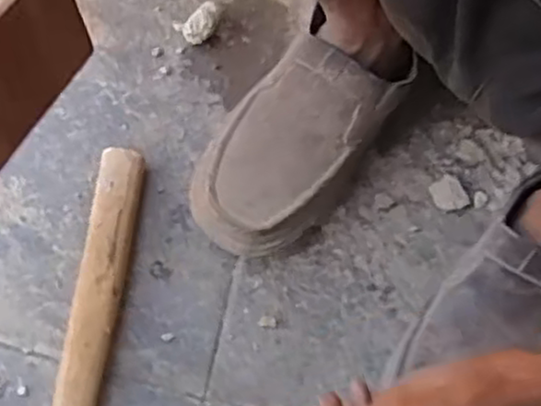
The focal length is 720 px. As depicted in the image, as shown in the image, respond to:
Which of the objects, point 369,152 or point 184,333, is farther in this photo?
point 369,152

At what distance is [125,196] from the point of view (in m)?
0.527

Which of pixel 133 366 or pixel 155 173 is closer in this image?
pixel 133 366

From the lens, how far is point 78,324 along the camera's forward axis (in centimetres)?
48.5

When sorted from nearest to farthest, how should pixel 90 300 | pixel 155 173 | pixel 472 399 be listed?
pixel 472 399
pixel 90 300
pixel 155 173

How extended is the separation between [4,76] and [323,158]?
8.86 inches

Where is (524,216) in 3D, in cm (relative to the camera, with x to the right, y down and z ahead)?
(16.1, 0.9, 49.8)

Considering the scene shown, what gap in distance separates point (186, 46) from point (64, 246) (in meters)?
0.196

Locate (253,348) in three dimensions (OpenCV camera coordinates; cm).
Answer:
(-1.3, 10.4, 52.0)

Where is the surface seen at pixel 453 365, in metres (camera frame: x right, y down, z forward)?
(0.099, 0.091, 0.420)

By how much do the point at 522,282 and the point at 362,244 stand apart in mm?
121

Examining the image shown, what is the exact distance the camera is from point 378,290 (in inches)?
21.56

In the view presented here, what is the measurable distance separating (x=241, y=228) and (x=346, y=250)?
9.8cm

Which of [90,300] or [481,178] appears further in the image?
[481,178]

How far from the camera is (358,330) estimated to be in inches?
20.98

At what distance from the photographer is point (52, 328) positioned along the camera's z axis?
504 millimetres

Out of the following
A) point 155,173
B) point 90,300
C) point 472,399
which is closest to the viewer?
point 472,399

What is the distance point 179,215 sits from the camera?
54.7 centimetres

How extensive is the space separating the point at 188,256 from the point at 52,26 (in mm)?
192

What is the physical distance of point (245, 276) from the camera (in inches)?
21.13

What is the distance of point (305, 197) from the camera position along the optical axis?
0.513 metres

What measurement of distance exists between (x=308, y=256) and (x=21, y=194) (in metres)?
0.224

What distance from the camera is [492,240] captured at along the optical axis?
1.585 ft
